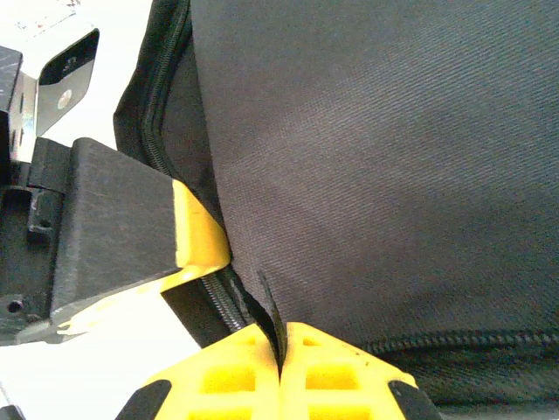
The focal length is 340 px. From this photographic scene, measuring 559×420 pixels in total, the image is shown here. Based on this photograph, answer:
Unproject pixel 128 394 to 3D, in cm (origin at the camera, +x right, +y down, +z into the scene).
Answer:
(-12.3, 14.7, 27.7)

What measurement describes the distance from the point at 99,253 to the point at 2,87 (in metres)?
0.050

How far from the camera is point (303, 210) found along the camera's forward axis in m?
0.130

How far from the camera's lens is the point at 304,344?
0.263 feet

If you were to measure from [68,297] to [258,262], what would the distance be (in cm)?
6.6

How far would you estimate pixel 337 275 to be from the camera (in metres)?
0.124

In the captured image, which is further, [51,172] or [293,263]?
[293,263]

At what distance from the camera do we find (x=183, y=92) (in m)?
0.187

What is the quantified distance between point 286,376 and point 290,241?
71mm

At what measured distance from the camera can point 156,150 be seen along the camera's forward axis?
0.585 ft

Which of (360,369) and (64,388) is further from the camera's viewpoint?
(64,388)

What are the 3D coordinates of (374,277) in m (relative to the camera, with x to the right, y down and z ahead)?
(0.033, 0.022, 0.119)

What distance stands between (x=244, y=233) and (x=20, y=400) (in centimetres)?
36.4

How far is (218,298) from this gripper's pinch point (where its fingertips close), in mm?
53

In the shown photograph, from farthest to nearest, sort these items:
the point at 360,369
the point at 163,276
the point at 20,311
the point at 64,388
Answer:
the point at 64,388, the point at 163,276, the point at 20,311, the point at 360,369

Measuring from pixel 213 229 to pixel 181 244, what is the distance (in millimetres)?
22

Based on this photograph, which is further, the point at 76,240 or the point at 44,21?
the point at 44,21

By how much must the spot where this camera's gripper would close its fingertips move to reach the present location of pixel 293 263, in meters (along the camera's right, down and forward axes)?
(0.005, -0.016, 0.038)

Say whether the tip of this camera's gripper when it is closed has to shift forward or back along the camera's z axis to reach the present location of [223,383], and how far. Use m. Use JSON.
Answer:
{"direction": "back", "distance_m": 0.021}

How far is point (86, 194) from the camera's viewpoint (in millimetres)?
106

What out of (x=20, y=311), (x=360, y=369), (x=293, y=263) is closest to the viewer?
(x=360, y=369)

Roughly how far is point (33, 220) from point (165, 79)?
0.393 ft

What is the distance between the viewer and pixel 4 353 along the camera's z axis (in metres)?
0.380

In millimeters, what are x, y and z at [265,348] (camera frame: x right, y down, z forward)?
(-3, 30, 77)

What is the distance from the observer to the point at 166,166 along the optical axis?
173 millimetres

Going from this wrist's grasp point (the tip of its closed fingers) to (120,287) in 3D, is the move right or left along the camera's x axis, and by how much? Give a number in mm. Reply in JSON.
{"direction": "left", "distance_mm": 47}

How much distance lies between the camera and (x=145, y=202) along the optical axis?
0.118 metres
